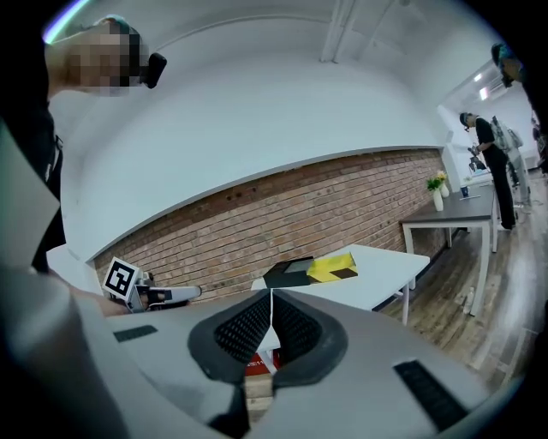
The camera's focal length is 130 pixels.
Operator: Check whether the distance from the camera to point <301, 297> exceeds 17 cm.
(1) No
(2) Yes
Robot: (1) No
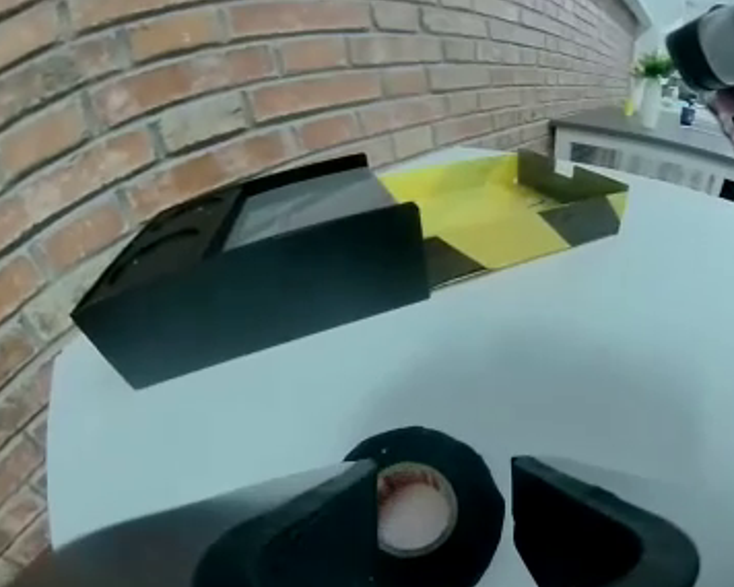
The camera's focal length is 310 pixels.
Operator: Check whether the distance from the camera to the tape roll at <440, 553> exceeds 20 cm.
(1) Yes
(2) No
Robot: (2) No
